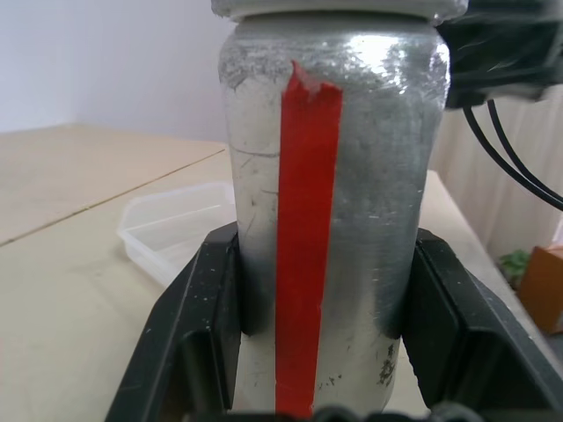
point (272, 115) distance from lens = 6 cm.
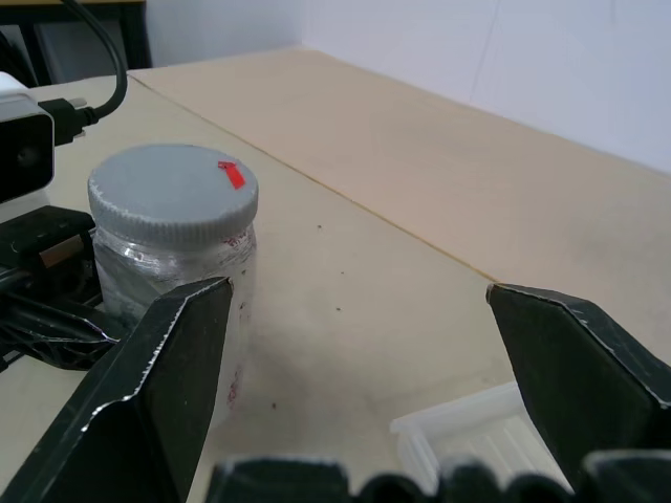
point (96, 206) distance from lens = 13 cm.
